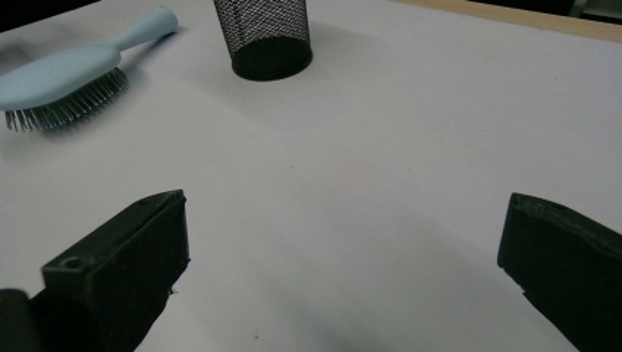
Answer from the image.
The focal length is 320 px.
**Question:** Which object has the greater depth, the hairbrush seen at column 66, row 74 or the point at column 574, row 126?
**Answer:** hairbrush seen at column 66, row 74

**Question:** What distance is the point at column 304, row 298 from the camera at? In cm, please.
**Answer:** 15.9

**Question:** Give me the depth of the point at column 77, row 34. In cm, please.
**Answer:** 43.5

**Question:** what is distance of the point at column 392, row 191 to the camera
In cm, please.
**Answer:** 19.7

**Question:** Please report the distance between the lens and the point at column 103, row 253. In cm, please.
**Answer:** 6.2

